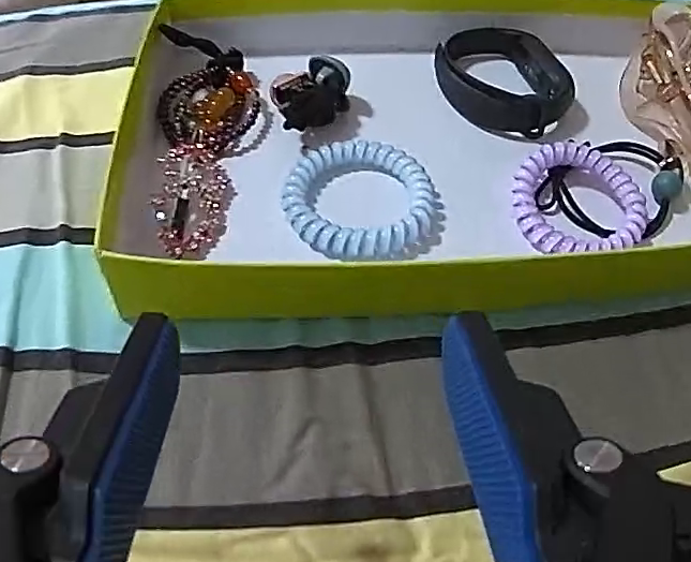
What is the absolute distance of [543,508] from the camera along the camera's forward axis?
77 mm

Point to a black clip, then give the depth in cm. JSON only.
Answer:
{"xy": [313, 94], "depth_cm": 24.3}

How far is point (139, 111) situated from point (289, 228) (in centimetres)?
7.2

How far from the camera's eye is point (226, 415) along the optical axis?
18.9 cm

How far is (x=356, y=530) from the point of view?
0.172 meters

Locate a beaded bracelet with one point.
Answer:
[208,105]

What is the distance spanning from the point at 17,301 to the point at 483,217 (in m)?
0.166

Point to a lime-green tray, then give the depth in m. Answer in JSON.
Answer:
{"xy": [457, 279], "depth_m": 0.192}

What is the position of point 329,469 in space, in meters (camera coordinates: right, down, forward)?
(-0.004, 0.053, 0.181)

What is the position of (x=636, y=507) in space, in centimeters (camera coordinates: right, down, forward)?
(3.6, 2.9, 7.3)

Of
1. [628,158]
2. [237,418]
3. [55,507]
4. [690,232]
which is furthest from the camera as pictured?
[628,158]

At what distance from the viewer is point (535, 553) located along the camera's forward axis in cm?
7.3

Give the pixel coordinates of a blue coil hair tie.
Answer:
[363,198]

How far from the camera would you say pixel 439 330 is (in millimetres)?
209

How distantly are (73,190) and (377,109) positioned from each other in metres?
0.127

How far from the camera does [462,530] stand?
0.172m

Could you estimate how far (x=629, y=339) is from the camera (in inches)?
8.20

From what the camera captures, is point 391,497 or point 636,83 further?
point 636,83

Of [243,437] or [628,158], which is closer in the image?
[243,437]

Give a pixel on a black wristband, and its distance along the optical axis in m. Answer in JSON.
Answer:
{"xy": [502, 94], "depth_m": 0.249}

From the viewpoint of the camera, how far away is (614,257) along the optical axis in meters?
0.191

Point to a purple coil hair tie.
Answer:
(581, 209)

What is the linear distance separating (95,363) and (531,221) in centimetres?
15.3
